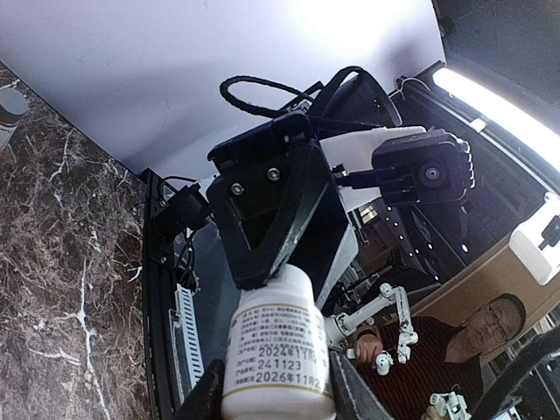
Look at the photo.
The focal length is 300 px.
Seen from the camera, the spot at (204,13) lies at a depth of 0.546 m.
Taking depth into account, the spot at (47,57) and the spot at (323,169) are 0.706 m apart.
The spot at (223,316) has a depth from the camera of 0.649 m.
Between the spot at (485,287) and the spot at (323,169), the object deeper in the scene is the spot at (485,287).
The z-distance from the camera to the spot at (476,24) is 1.800 m.
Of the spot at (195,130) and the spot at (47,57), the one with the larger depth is the spot at (195,130).
